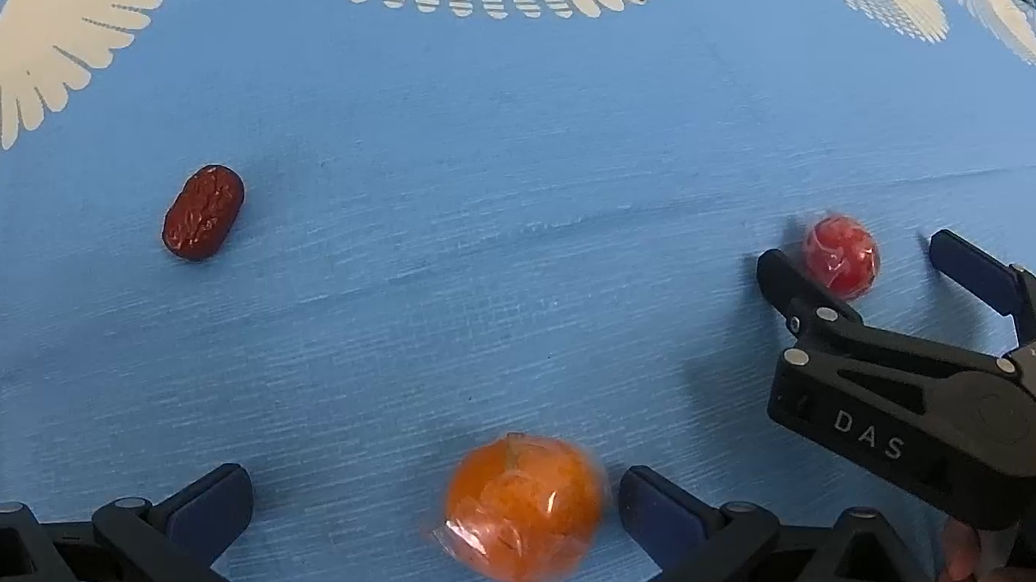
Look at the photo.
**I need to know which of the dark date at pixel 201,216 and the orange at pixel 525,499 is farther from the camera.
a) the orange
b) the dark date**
b)

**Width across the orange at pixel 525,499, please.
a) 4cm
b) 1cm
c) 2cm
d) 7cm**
a)

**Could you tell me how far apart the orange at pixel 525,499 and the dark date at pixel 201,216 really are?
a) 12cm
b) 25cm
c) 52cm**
a)

